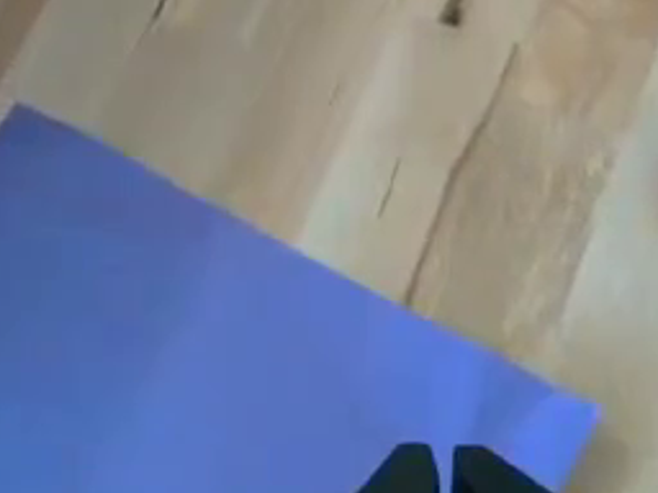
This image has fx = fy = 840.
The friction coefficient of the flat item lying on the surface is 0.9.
Given pixel 409,324 and pixel 230,106, return the one closer to the camera. pixel 409,324
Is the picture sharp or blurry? Somewhat blurry
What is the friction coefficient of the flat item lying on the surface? 0.9
For pixel 330,37 and pixel 170,481, whose distance to the camera is larger? pixel 330,37
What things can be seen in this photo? A blue sheet, a wooden surface, dark gripper tips
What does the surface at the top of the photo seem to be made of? It seems to be made of light wood planks.
